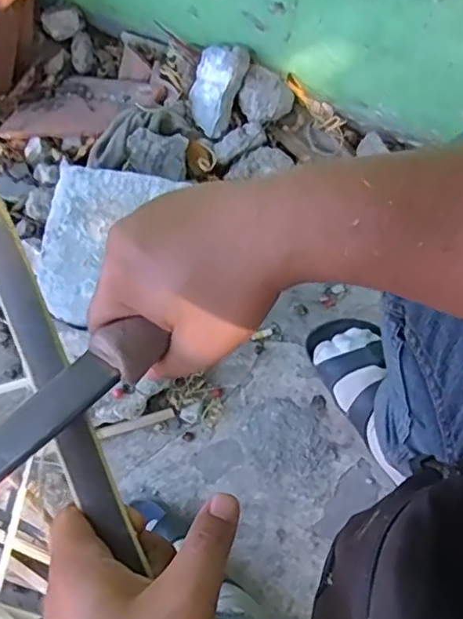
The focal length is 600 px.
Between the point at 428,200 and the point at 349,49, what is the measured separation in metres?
0.53

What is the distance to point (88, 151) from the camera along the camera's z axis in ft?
2.80

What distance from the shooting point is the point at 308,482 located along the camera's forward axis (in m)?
0.71

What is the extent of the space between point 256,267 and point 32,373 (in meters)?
0.13

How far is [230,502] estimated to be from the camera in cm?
29.3

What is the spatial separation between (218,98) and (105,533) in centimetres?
64.9

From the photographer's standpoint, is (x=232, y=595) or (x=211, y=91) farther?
(x=211, y=91)

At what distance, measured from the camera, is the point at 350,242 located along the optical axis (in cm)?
27.3

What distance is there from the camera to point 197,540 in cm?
27.1

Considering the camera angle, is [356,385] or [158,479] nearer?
[356,385]

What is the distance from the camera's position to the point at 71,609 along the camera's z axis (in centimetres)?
25.3

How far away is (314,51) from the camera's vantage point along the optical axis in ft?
2.50

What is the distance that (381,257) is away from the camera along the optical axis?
0.904 feet

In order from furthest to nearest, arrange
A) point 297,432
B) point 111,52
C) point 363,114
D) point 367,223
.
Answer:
point 111,52 > point 363,114 > point 297,432 > point 367,223

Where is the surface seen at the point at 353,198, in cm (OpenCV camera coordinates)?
(5.5, -4.9, 27.2)

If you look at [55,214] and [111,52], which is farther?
[111,52]

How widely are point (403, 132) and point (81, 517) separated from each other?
27.00 inches

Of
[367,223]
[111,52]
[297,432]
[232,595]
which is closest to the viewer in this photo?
[367,223]

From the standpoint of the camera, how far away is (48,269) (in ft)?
2.48

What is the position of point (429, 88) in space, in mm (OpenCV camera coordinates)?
(232, -255, 718)

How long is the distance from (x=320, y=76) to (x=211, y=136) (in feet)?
0.52

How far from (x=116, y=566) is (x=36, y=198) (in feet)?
2.18

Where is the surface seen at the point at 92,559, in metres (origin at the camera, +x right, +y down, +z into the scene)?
(-0.064, 0.115, 0.267)
